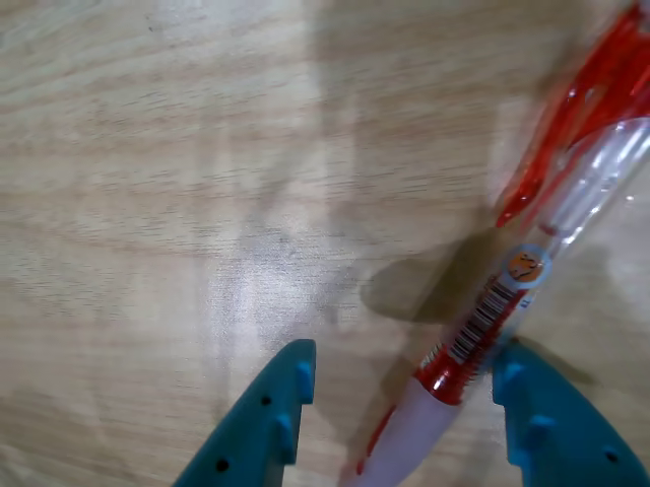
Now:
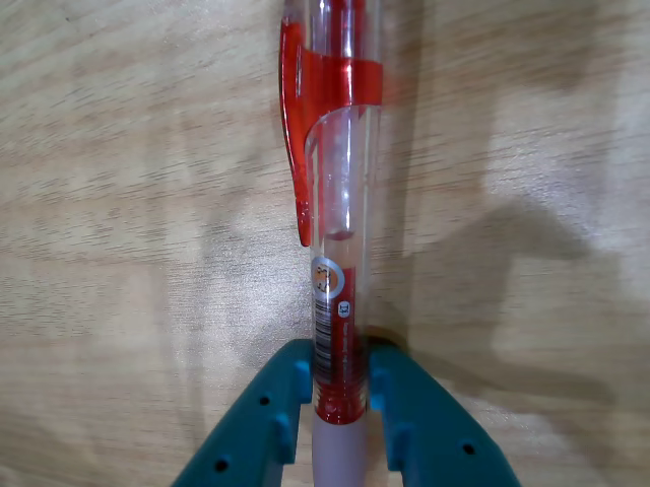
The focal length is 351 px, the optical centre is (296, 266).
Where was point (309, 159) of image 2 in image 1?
moved
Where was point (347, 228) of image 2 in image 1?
moved
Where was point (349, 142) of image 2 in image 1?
moved
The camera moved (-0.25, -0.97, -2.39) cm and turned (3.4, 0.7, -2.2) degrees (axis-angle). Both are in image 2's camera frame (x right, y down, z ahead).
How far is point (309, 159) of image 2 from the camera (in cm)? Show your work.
Same point in image 1: it moved, so can't triangulate
Depth by eye ≈ 10.4 cm
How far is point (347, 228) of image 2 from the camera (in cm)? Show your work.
Same point in image 1: it moved, so can't triangulate
Depth by eye ≈ 10.6 cm
